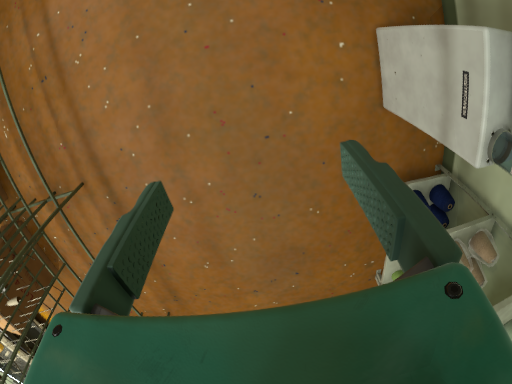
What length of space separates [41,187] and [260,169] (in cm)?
173.0

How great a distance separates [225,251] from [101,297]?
1818 millimetres

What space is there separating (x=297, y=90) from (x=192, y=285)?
1737 millimetres

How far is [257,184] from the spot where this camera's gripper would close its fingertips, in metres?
1.406

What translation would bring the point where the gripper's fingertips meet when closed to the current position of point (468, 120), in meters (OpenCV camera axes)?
(0.697, -0.225, 0.470)

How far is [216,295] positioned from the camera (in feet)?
7.025

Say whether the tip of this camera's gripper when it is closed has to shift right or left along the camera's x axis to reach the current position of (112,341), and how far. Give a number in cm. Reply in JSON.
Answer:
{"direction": "left", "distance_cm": 2.9}

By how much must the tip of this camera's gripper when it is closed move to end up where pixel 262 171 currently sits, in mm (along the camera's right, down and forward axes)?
(41, -112, 1360)

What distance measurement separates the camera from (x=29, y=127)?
1284 millimetres

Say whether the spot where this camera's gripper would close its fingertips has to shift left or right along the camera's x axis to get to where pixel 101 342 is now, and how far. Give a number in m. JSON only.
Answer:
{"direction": "left", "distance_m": 0.032}

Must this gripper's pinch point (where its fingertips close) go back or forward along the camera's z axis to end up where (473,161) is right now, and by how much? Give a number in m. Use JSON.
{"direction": "forward", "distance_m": 0.490}

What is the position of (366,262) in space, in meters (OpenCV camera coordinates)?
(0.917, 0.585, 1.947)

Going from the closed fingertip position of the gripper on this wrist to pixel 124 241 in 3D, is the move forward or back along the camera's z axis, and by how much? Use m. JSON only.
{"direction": "back", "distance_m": 0.046}

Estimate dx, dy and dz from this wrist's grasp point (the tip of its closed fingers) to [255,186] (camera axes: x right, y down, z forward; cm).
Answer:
(0.0, -2.5, 141.3)

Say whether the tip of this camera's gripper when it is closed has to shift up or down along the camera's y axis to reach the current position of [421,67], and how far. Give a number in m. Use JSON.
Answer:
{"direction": "up", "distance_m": 0.491}

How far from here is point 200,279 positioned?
6.636ft

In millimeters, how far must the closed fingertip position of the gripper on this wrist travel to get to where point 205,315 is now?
103

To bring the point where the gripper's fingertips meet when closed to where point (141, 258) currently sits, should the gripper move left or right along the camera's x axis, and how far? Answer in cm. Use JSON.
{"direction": "left", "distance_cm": 5.0}

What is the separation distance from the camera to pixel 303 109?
1.311m

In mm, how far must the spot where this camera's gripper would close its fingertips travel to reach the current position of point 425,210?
95
